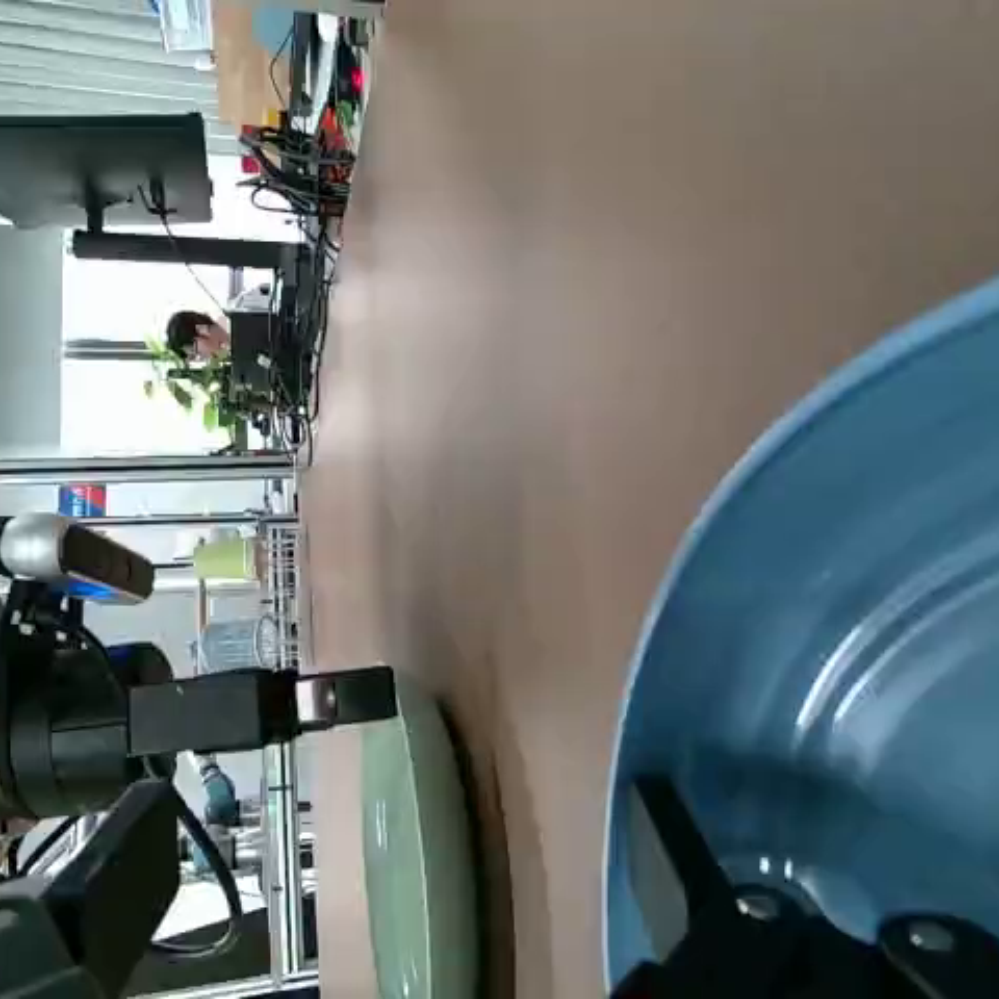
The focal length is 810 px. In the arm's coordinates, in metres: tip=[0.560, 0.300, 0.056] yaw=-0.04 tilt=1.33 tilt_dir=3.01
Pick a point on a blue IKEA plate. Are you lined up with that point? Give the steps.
Blue IKEA plate: pixel (910, 623)
Spot straight below the gripper: (692, 757)
Error right in the picture ≈ 0.060 m
Error up in the picture ≈ 0.038 m
Picture right, in the arm's axes = (cos(yaw), sin(yaw)) = (cos(-0.04), sin(-0.04)) = (0.999, -0.040)
Picture up, in the arm's axes = (-sin(yaw), cos(yaw)) = (0.040, 0.999)
Move = error right × picture right + error up × picture up = 0.060 × (0.999, -0.040) + 0.038 × (0.040, 0.999) = (0.061, 0.036) m
New position = tip + move = (0.560, 0.300) + (0.061, 0.036) = (0.621, 0.336) m
Distance to move = √(0.061² + 0.036²) = 0.071 m
Lined up (within 0.02 m)? 0.071 ≥ 0.02, so no
